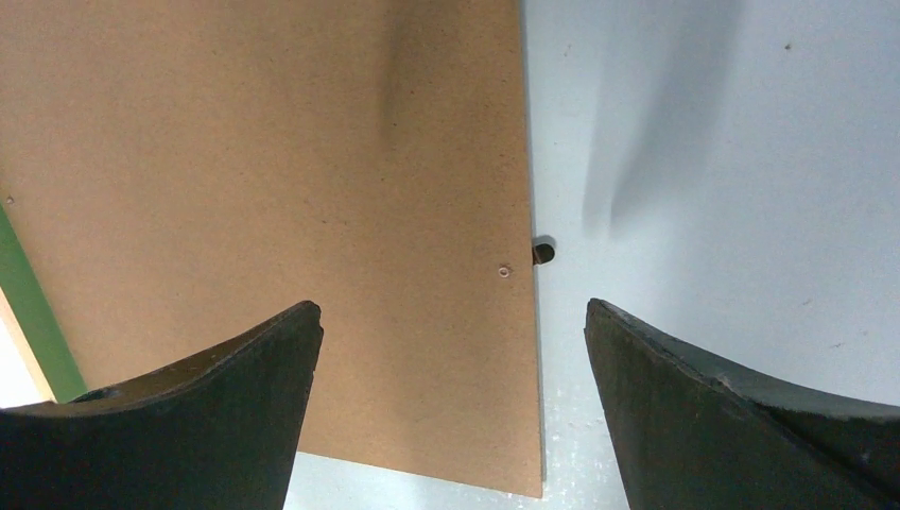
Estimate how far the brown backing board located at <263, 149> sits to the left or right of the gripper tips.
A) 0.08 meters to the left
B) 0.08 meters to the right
A
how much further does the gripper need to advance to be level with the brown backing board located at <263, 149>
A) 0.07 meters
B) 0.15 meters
A
